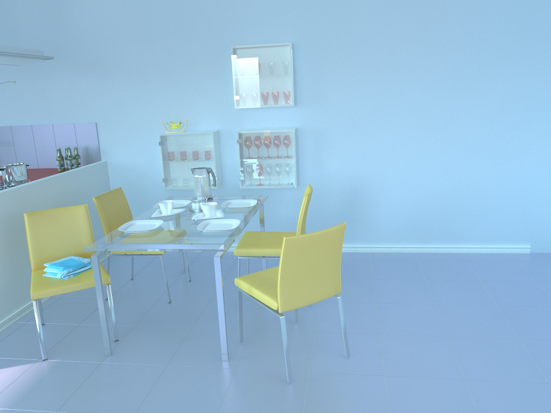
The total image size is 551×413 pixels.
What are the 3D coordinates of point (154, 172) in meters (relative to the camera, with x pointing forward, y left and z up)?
(4.00, 1.02, 0.28)

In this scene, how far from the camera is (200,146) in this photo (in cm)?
372

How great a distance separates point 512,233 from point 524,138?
0.73m

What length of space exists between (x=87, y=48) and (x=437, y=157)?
289 centimetres

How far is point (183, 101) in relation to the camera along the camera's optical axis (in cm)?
382

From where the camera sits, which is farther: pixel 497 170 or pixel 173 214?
pixel 497 170

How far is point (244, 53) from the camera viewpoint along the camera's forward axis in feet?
11.5

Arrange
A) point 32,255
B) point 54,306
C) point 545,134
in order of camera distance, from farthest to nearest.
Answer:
point 545,134 > point 54,306 > point 32,255

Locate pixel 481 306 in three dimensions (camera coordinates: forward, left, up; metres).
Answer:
(2.85, -1.23, -0.60)

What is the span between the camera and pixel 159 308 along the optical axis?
3.03 meters

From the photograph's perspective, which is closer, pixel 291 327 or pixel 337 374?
pixel 337 374

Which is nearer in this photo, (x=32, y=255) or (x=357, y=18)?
(x=32, y=255)

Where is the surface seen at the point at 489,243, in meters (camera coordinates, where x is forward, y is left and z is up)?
(3.72, -1.67, -0.29)

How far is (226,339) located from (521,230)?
254 cm

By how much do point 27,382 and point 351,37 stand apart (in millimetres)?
2990

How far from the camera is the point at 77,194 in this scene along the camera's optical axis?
11.8 ft

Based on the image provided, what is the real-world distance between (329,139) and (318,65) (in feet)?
1.85

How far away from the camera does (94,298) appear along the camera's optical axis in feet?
10.6

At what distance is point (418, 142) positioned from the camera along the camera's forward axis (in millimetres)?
3619

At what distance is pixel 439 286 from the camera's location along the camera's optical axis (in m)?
3.16

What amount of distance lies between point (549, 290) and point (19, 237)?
132 inches

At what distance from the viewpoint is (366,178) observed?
147 inches

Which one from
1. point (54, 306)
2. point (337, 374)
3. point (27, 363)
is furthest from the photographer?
point (54, 306)
